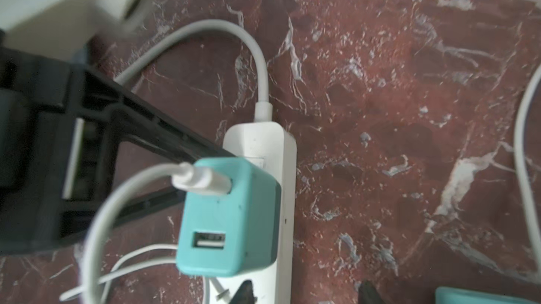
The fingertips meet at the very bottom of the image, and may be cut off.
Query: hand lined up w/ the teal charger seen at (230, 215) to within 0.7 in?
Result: no
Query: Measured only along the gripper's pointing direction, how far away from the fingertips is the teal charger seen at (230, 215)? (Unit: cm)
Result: 0.7
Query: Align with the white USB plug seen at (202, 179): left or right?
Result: left
